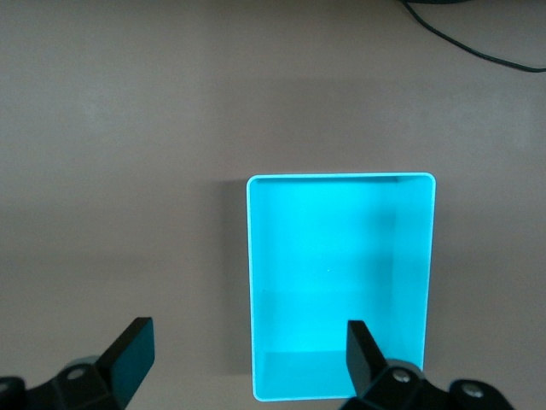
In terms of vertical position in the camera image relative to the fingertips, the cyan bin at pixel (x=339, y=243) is further up.
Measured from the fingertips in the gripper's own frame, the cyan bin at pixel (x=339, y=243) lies 4.7 in to the right, 1.6 in down and 14.3 in forward.
